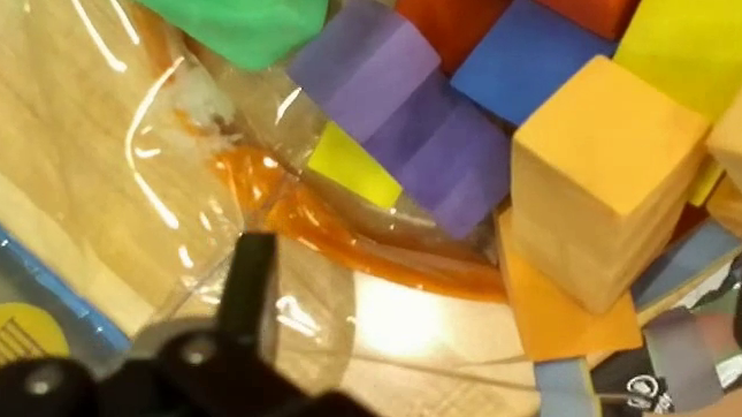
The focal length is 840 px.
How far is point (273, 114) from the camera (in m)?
0.317
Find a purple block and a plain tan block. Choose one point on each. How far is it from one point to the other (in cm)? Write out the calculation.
Purple block: pixel (368, 61), depth ≈ 25.0 cm
Plain tan block: pixel (609, 144), depth ≈ 21.6 cm
Offset in the image plane ≈ 6.6 cm
Depth offset = 25.0 − 21.6 = 3.4 cm
Total distance = √(offset in the image plane² + depth offset²) = √(6.6² + 3.4²) = 7.4 cm
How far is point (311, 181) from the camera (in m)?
0.328
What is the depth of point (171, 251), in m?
0.351
